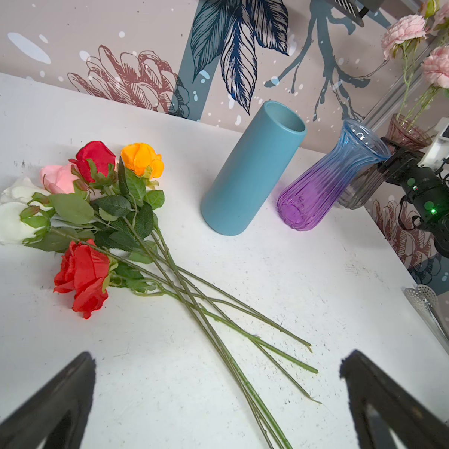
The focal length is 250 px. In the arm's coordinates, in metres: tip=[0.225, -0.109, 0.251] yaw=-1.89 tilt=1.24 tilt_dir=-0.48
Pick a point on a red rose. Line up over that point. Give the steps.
Red rose: at (82, 275)
Where the gripper would land: (117, 429)
Offset right in the picture ≈ -0.075 m
Offset up in the picture ≈ 0.118 m
Picture right, in the arm's axes = (cos(yaw), sin(yaw)) = (cos(-1.89), sin(-1.89)) = (-0.314, -0.949)
Picture up, in the arm's axes = (-sin(yaw), cos(yaw)) = (0.949, -0.314)
Move = offset right × picture right + offset up × picture up = -0.075 × (-0.314, -0.949) + 0.118 × (0.949, -0.314) = (0.136, 0.034) m
Target = tip + move = (0.225, -0.109) + (0.136, 0.034) = (0.361, -0.075) m
Distance to move = √(0.136² + 0.034²) = 0.140 m
Lined up before the move (within 0.02 m)? 0.140 ≥ 0.02, so no
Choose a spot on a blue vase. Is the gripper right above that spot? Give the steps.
Blue vase: at (271, 139)
Where the gripper would land: (117, 429)
Offset right in the picture ≈ 0.102 m
Offset up in the picture ≈ 0.276 m
Picture right, in the arm's axes = (cos(yaw), sin(yaw)) = (cos(-1.89), sin(-1.89)) = (-0.314, -0.949)
Picture up, in the arm's axes = (-sin(yaw), cos(yaw)) = (0.949, -0.314)
Move = offset right × picture right + offset up × picture up = 0.102 × (-0.314, -0.949) + 0.276 × (0.949, -0.314) = (0.230, -0.183) m
Target = tip + move = (0.225, -0.109) + (0.230, -0.183) = (0.455, -0.292) m
Distance to move = √(0.230² + (-0.183)²) = 0.294 m
Lined up (within 0.02 m)? 0.294 ≥ 0.02, so no
